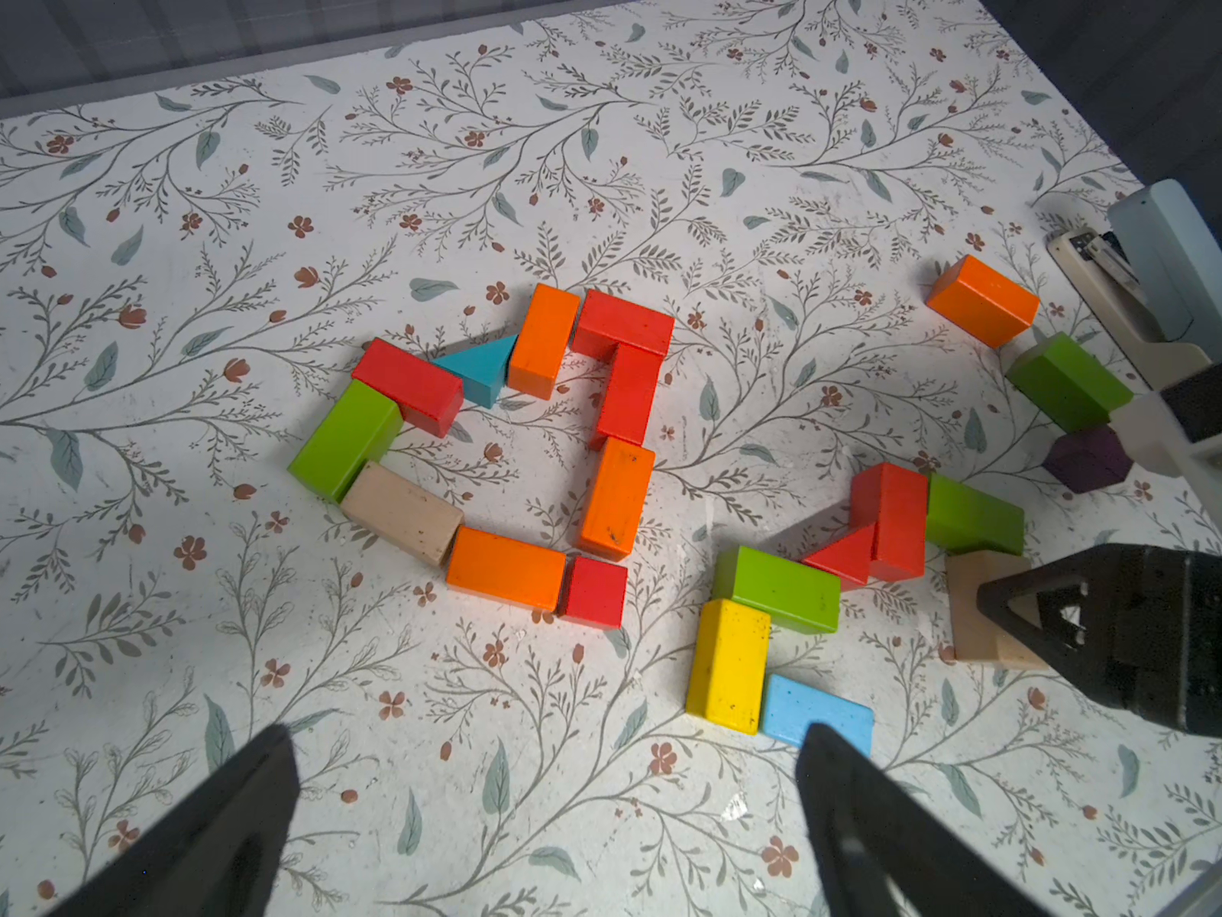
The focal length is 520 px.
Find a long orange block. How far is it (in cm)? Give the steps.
Position in the image: (618, 491)
Edges: (602, 555), (631, 445)
Span in pixels = √((631 − 602)² + (555 − 445)²) = 114 px
True span ≈ 6.2 cm
Distance = focal length × true span ÷ span in pixels = 520 × 6.2 ÷ 114 = 28.3 cm
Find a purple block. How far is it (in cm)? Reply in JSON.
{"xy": [1087, 460], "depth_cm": 33.8}
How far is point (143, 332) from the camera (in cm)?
31.8
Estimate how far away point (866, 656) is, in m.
0.304
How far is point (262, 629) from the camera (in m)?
0.273
